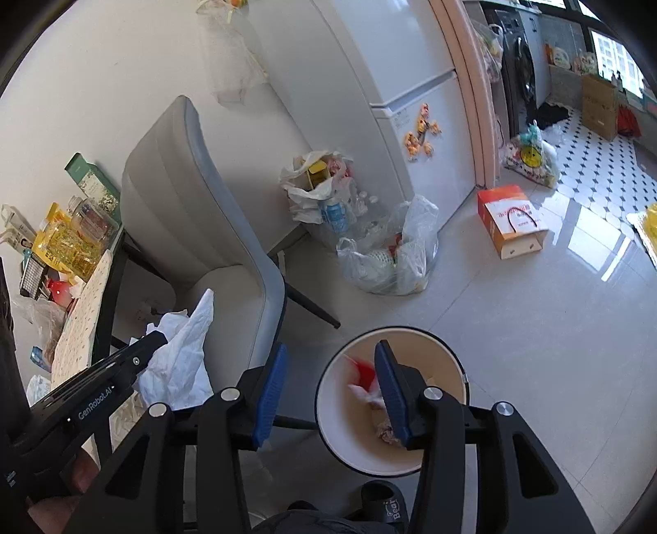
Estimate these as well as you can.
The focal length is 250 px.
How far away does the spot at pixel (421, 161) sit from the point where this was shot?
Answer:
68.3 cm
How far back from the lens is the spot at pixel (313, 284)?
Answer:
108.5 cm
the depth at the spot at pixel (415, 267)?
Answer:
66.5 cm
Checking: how far is the spot at pixel (313, 284) from the spot at pixel (134, 161)?
Answer:
84.2 cm
Tell me how far into the scene the spot at pixel (134, 161) sits, measured from the camera.
Answer:
50.4 cm
From the camera's point of view, which is nearer: the spot at pixel (127, 205) or the spot at pixel (127, 306)?
Answer:
the spot at pixel (127, 205)
Camera distance of the spot at pixel (164, 335)?
Answer:
15.2 cm
Please estimate how far the spot at pixel (127, 205) lies from the spot at pixel (415, 267).
Answer:
86.2 cm
